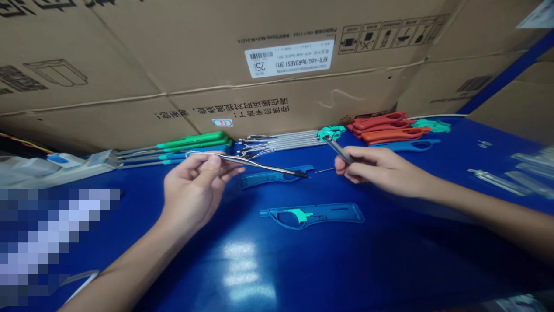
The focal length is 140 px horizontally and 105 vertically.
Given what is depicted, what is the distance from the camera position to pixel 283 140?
0.37 meters

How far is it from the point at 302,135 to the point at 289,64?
19.6cm

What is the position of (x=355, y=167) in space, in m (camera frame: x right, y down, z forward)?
(0.097, 0.018, 0.168)

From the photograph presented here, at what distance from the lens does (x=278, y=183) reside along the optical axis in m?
0.27

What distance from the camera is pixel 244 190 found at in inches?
10.45

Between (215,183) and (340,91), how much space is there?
1.118 feet

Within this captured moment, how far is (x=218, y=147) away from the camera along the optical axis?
1.092 feet

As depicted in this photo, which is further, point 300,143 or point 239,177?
point 300,143

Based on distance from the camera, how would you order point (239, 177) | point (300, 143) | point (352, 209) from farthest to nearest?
point (300, 143) > point (239, 177) > point (352, 209)

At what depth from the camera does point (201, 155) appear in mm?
194

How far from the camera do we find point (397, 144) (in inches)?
11.93

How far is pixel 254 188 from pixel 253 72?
0.28 metres

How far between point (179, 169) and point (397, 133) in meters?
0.42

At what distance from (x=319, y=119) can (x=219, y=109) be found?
0.793ft

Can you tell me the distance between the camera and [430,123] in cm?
35.8

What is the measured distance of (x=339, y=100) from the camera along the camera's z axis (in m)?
0.32

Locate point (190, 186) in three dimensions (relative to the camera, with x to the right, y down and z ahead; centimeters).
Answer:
(-9.5, 4.4, 15.6)

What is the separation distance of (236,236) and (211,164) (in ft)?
0.49

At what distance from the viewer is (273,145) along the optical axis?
35.4 cm

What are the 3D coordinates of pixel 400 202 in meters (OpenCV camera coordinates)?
(0.203, 0.100, 0.223)

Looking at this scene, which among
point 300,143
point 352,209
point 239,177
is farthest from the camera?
point 300,143

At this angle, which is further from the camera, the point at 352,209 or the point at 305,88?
the point at 305,88
